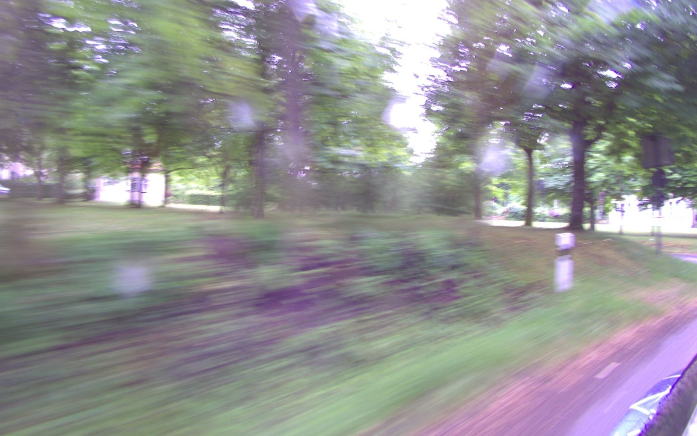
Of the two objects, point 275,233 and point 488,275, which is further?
point 488,275

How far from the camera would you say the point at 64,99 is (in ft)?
17.7

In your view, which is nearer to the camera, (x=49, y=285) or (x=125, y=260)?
(x=49, y=285)

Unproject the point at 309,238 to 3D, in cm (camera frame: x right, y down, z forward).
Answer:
(-60, 30, 591)

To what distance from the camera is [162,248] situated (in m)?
5.07

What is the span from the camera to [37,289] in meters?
3.52

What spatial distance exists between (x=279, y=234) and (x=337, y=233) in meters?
0.94

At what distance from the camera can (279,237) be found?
5.50 m

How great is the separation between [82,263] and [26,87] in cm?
179

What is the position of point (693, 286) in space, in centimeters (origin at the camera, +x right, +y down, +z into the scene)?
(727, 138, 834)

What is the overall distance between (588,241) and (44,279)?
1171cm

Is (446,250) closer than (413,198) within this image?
Yes

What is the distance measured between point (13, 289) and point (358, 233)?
5077mm

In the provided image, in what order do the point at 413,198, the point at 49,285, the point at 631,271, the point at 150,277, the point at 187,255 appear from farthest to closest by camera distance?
1. the point at 413,198
2. the point at 631,271
3. the point at 187,255
4. the point at 150,277
5. the point at 49,285

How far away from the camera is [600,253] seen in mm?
9882

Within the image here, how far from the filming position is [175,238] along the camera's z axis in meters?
5.19

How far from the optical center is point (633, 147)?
49.6 feet

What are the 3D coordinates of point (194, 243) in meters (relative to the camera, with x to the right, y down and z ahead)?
(-2.22, 0.35, 5.42)

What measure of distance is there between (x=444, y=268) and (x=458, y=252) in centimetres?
51

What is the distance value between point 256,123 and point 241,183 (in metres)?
0.74

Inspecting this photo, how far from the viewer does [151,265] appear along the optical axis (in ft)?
15.1

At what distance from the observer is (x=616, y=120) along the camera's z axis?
601 inches

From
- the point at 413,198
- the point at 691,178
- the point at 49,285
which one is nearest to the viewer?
the point at 49,285
